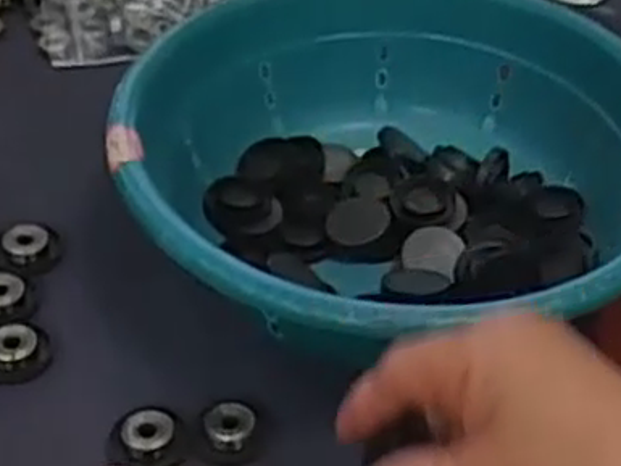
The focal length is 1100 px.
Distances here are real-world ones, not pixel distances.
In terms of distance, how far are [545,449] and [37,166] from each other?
1.277 feet

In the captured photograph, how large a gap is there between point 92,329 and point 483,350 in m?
0.252

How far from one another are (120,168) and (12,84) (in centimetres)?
22.3

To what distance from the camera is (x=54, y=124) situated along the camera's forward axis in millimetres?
641

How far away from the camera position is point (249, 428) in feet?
1.528

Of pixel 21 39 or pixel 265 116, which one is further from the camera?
pixel 21 39

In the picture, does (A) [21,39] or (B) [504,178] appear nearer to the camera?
(B) [504,178]

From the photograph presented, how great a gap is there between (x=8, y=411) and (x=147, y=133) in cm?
13.9

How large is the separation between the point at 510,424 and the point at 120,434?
20.5 cm

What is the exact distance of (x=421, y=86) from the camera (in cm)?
62.4

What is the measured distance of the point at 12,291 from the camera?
0.527m

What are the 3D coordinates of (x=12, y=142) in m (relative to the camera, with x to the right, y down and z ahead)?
(-0.167, -0.050, 0.628)

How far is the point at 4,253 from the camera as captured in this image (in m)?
0.552

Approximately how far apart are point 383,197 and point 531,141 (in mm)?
99

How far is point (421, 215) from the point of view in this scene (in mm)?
556

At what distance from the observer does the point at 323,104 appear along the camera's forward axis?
24.61 inches

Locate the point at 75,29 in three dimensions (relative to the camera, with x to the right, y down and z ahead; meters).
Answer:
(-0.145, -0.125, 0.694)

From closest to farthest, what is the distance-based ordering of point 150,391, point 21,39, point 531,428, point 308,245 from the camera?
point 531,428 < point 150,391 < point 308,245 < point 21,39

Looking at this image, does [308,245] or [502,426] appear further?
[308,245]

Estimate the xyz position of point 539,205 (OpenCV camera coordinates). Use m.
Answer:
(0.118, -0.014, 0.559)

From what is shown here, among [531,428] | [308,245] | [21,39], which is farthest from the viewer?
[21,39]

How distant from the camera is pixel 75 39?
2.269 feet

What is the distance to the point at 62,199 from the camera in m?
0.592
